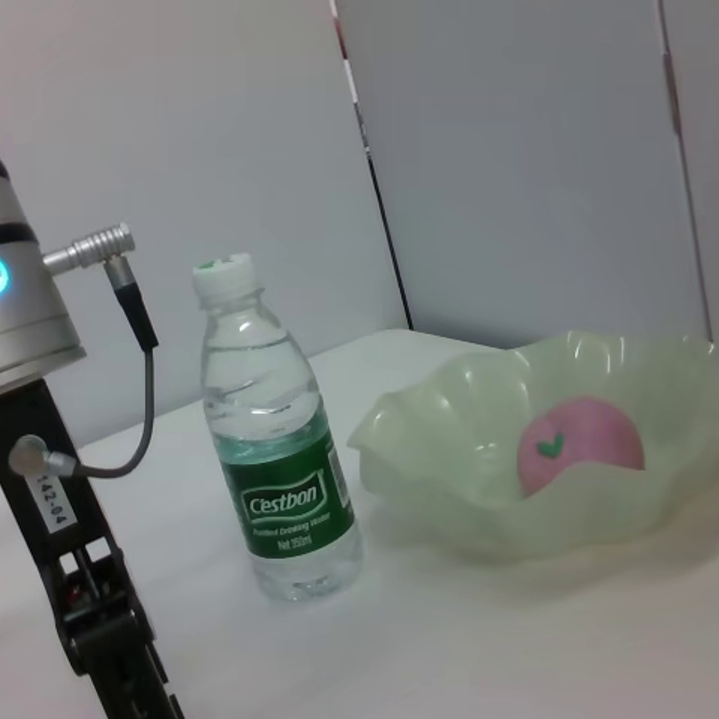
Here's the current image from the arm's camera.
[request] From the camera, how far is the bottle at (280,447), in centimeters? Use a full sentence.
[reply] Relative to the camera, the bottle at (280,447) sits at a depth of 44.2 centimeters.
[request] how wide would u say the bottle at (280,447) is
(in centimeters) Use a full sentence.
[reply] The breadth of the bottle at (280,447) is about 5.8 centimeters.
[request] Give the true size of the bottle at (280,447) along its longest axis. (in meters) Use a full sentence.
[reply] A ruler laid along the bottle at (280,447) would read about 0.178 meters.
